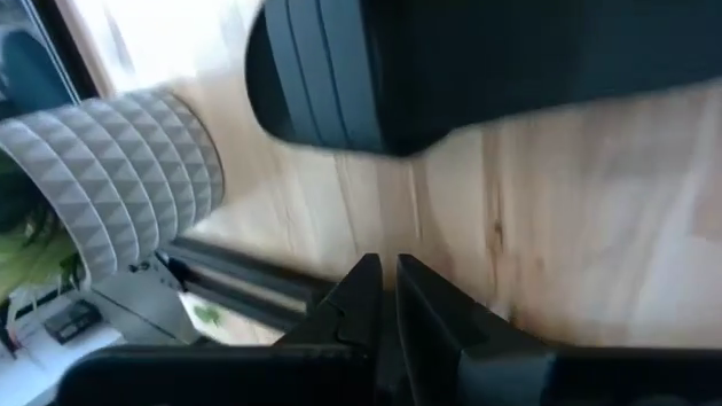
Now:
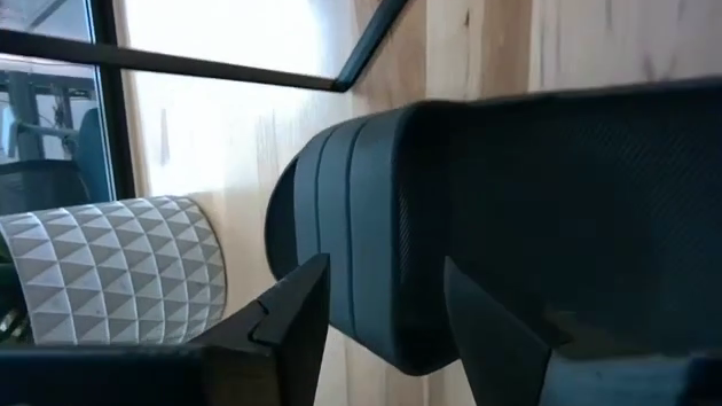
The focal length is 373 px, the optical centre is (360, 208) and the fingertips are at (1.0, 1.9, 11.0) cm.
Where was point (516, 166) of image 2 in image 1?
out of view
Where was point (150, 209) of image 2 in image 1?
[140, 112]
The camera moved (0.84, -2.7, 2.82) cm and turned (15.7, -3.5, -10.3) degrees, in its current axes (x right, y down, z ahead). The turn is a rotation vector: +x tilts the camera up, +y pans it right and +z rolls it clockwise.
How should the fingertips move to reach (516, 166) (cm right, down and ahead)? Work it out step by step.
Match in image 1: out of view, so can't triangulate
Estimated depth ≈ 12.4 cm
Right of the camera = (x − centre x) × depth / focal length = (516 − 360) × 12.4 / 373 = 5.2 cm
Down from the camera = (y − centre y) × depth / focal length = (166 − 208) × 12.4 / 373 = -1.4 cm
Offset = (right, down, depth) − fingertips = (5.2, -1.4, 12.4) − (1.0, 1.9, 11.0) = (4.2, -3.3, 1.4) cm
Between the fingers? no
